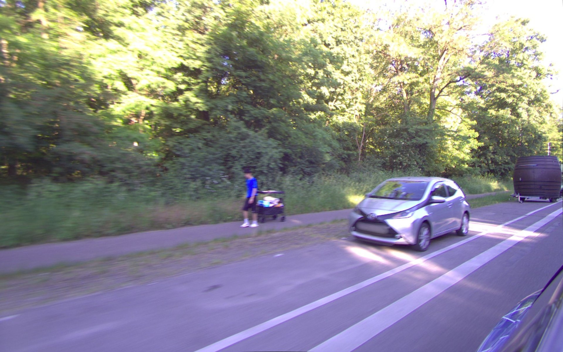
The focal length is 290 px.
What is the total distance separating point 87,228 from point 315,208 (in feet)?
26.2

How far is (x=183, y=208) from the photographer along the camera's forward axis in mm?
9032

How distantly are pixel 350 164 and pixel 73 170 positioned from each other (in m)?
16.6

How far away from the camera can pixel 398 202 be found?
5995 mm

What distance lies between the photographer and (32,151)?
7646mm

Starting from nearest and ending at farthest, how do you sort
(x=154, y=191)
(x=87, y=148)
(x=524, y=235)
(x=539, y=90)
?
1. (x=524, y=235)
2. (x=87, y=148)
3. (x=154, y=191)
4. (x=539, y=90)

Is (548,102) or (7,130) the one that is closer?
(7,130)

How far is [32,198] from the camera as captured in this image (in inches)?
274

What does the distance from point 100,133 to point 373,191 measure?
9634mm

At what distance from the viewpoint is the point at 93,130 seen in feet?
30.4

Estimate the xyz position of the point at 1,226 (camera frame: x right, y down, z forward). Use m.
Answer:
(-5.82, 1.10, 6.13)

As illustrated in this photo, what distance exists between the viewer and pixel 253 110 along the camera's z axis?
40.9 feet

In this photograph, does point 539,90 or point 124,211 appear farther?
point 539,90

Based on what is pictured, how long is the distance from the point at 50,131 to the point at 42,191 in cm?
288

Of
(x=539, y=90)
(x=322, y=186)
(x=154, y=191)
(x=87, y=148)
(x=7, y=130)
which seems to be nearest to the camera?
(x=7, y=130)

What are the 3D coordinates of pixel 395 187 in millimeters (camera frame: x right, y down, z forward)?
(2764, 339, 6823)

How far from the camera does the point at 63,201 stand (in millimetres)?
6827

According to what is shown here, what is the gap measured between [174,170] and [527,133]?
131ft

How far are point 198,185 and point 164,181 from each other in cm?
118

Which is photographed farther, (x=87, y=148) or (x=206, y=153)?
(x=206, y=153)

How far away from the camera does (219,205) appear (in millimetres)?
9273

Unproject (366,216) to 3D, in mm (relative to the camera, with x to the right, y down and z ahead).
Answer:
(1897, 890, 6224)

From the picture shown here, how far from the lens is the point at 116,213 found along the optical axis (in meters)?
7.64
